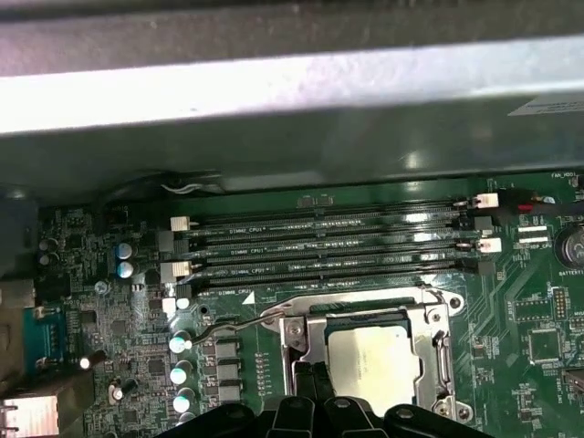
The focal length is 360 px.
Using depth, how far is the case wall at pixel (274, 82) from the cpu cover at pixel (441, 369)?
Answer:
That's roughly 18.1 centimetres.
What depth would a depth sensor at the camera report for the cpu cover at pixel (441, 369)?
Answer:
Looks like 17.5 centimetres.
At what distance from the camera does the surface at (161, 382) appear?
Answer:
That's 17.9 centimetres.
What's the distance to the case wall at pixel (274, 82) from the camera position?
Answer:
3.3 centimetres from the camera.
